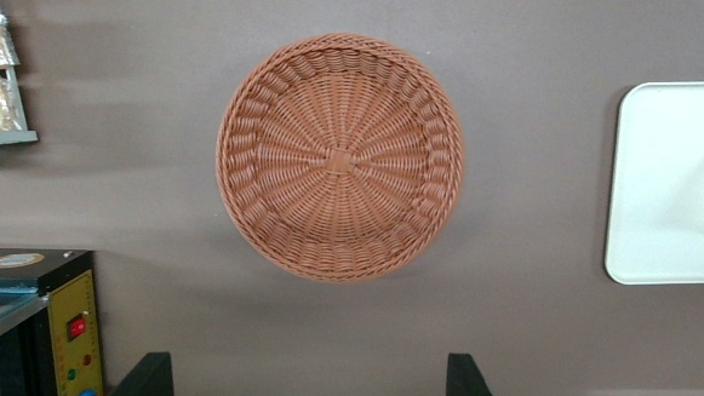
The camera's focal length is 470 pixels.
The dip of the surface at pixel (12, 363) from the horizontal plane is 3°.
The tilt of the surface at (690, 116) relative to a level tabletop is 0°.
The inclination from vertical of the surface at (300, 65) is 32°.
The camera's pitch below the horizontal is 80°.
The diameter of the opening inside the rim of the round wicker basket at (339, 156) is 276 mm.
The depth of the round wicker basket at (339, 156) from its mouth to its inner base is 46 mm.
